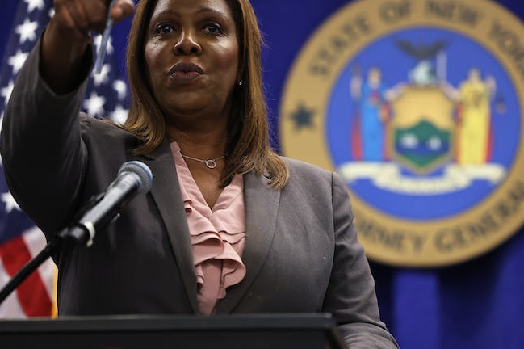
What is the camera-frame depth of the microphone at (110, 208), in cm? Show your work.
Opposite edges: (67, 246), (148, 165)
Actual size parallel to the image plane ≈ 13.8 cm
Size in pixels = √((148 − 67)² + (246 − 165)²) = 115 px
Focal length ≈ 3630 px
Depth = focal length × actual size ÷ size in pixels = 3630 × 13.8 ÷ 115 = 435.6 cm
